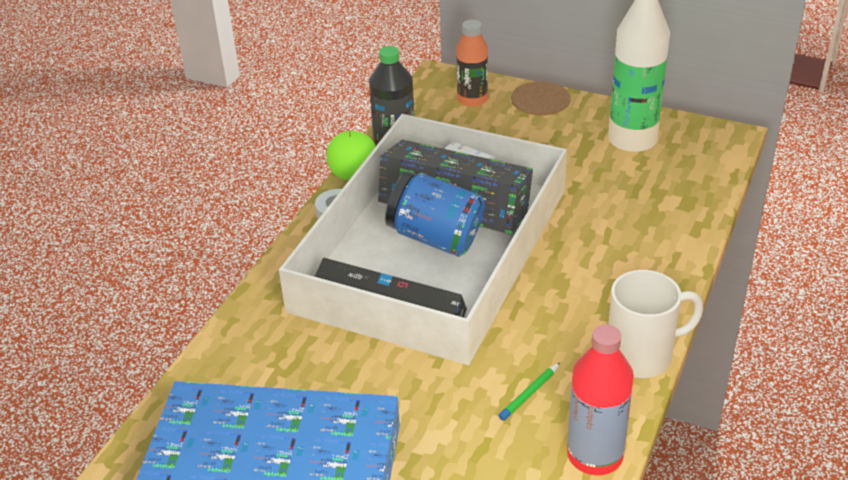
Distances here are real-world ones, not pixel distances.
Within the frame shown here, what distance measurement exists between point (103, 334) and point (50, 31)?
1.537 m

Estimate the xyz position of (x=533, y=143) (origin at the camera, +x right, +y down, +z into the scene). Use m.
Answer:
(0.158, -0.140, 1.627)

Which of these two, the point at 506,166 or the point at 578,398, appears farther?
the point at 506,166

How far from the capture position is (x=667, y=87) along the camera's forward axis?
6.253ft

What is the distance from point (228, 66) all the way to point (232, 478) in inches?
94.03

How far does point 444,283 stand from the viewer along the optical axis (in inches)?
59.44

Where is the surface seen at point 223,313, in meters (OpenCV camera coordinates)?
(-0.265, 0.097, 1.484)

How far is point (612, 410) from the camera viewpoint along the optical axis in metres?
1.192

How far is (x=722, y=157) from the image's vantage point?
1.710m

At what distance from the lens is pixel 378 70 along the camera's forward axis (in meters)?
1.684

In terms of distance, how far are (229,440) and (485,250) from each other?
479mm

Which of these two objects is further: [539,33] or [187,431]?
[539,33]

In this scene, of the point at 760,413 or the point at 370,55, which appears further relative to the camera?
the point at 370,55

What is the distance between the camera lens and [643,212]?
1.616 metres

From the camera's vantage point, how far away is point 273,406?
4.224 feet

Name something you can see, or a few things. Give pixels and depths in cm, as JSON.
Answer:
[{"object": "jar", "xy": [434, 212], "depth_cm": 145.8}, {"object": "bottle", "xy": [472, 65], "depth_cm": 179.2}]

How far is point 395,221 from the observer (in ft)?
4.872

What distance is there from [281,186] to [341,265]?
1.634 metres
